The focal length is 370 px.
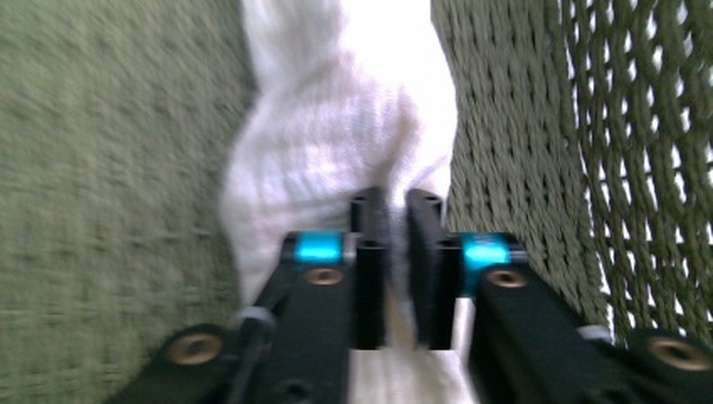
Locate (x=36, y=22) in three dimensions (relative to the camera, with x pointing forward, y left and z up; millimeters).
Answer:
(122, 108, 60)

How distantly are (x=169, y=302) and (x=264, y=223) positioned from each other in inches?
2.05

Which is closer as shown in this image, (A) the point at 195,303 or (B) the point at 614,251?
(A) the point at 195,303

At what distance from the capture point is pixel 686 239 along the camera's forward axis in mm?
126

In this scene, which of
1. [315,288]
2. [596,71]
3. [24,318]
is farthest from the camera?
[596,71]

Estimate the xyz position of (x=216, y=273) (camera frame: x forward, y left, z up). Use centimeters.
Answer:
(12.8, 4.9, -2.5)

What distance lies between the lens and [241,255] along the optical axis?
0.113 metres

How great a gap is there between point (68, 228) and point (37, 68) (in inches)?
2.15

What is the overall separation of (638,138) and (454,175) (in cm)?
7.0

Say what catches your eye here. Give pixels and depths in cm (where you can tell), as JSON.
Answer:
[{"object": "white cloth", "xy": [337, 127]}, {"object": "basket wall", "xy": [538, 152], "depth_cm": 16.2}]

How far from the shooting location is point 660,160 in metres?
0.131

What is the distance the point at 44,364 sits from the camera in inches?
4.48

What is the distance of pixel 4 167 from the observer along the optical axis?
116 mm

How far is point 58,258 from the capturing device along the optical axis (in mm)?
117

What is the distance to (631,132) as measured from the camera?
0.141 meters

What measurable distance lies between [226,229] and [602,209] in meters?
0.155

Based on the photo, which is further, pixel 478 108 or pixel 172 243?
pixel 478 108

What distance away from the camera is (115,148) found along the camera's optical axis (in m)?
0.124
